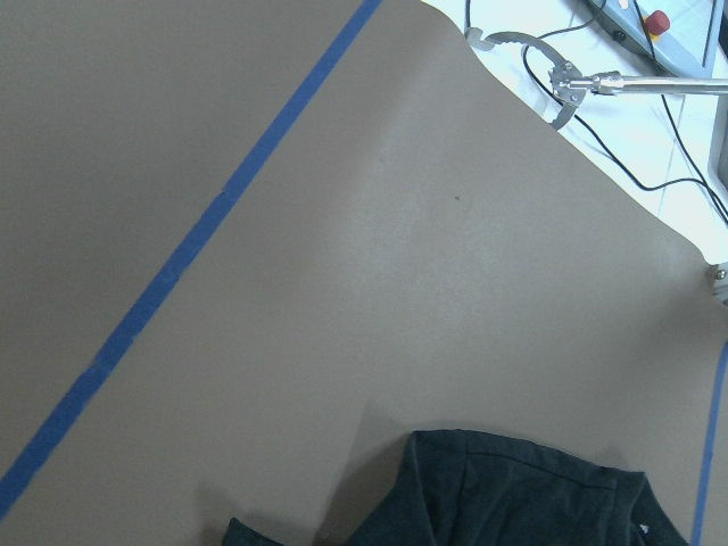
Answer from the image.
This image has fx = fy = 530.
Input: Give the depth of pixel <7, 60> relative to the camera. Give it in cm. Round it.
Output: Close to 25 centimetres.
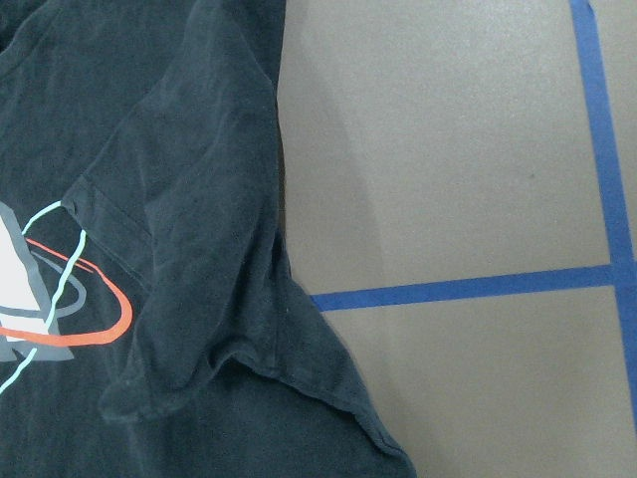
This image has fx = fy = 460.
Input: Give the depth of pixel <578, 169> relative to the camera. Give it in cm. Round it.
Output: Close to 22 centimetres.
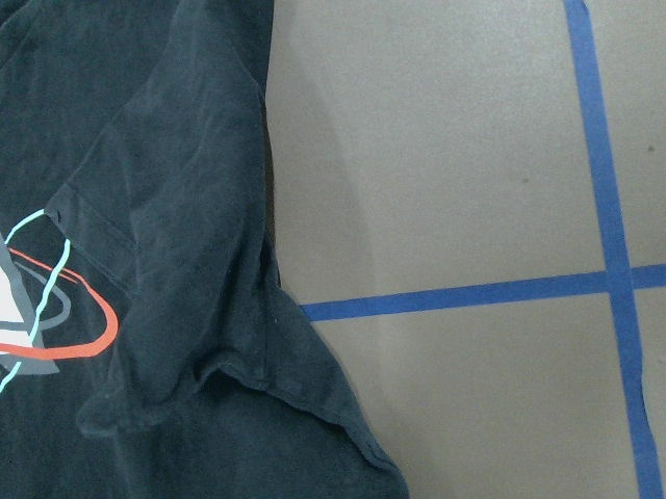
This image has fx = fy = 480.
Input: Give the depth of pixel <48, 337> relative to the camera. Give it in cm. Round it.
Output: Close to 30 centimetres.
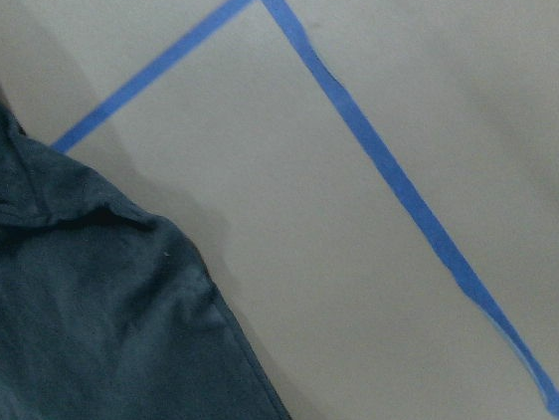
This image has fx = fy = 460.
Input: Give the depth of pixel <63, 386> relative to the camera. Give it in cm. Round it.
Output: Close to 26 centimetres.
